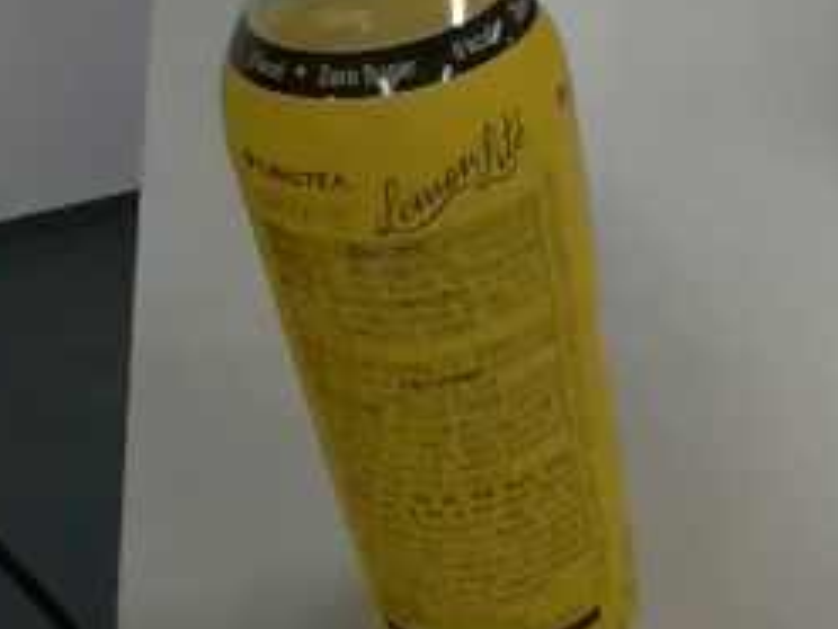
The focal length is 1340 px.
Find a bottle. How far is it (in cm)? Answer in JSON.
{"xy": [403, 153], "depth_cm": 21.6}
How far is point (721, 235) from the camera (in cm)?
46.0
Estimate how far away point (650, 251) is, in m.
0.456
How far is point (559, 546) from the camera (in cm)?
28.3
